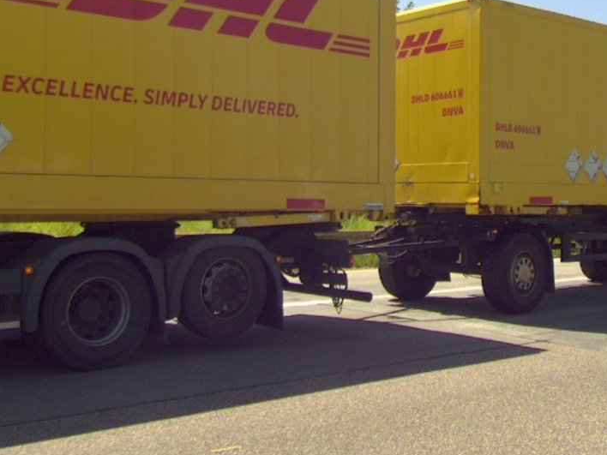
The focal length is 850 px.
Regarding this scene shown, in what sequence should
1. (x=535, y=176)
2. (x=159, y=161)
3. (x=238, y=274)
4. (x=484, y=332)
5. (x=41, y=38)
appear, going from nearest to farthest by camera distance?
(x=41, y=38), (x=159, y=161), (x=238, y=274), (x=484, y=332), (x=535, y=176)

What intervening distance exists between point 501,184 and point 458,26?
205 cm

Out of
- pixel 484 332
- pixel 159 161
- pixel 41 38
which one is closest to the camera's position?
pixel 41 38

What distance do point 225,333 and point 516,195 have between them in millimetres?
4620

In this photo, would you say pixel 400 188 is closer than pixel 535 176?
Yes

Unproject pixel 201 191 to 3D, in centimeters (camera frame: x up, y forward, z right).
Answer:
(33, 812, -96)

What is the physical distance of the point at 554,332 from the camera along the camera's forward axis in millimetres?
9600

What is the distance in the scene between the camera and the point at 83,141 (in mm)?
7370

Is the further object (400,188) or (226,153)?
(400,188)

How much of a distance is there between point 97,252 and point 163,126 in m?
1.25

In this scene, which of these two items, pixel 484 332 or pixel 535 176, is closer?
pixel 484 332

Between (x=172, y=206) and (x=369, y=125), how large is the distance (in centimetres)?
257

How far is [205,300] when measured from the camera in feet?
27.1

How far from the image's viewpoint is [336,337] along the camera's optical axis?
9.17m

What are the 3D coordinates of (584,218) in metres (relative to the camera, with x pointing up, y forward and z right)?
(0.13, 12.95, 4.34)

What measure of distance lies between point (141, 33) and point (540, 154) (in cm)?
591

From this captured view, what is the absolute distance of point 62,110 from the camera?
23.8 feet

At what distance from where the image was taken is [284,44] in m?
8.62

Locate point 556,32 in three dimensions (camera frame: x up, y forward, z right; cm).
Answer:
(257, 1137, 345)

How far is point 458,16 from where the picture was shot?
35.6ft

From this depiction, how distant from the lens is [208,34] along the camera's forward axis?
808cm

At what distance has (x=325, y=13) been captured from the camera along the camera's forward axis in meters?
8.94

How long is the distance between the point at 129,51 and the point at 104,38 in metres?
0.25
